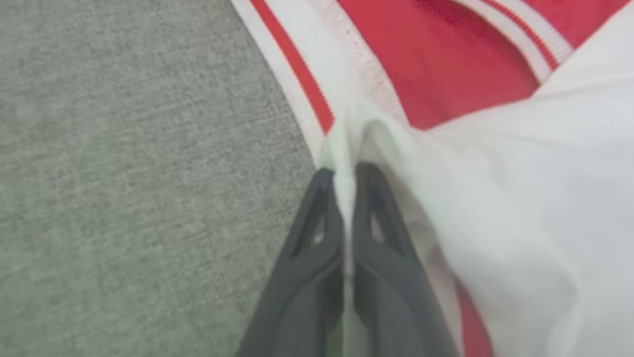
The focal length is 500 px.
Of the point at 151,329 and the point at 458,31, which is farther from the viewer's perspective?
the point at 458,31

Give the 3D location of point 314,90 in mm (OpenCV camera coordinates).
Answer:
(0, -21, 115)

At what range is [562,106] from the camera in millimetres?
108

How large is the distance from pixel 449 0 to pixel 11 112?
0.111 metres

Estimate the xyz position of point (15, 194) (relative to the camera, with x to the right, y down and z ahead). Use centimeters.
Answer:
(-6.4, 0.3, 11.2)

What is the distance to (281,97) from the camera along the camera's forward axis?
116 millimetres

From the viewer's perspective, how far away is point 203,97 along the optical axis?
4.65 inches

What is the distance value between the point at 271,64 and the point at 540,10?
0.231ft

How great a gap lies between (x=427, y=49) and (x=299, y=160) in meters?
0.043

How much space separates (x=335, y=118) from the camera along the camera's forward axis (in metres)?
0.108

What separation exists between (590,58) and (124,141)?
4.43 inches

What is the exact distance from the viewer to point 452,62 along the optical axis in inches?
4.68

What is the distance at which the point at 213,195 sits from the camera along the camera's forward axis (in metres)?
0.108

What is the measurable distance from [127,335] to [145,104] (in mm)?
51

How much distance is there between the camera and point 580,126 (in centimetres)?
10.6

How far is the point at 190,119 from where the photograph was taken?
0.116 metres

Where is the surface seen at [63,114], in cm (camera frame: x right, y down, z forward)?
(-5.8, -1.5, 11.9)

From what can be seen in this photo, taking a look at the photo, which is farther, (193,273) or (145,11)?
(145,11)

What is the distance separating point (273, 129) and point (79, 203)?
4.3cm

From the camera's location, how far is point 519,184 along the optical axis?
0.101m
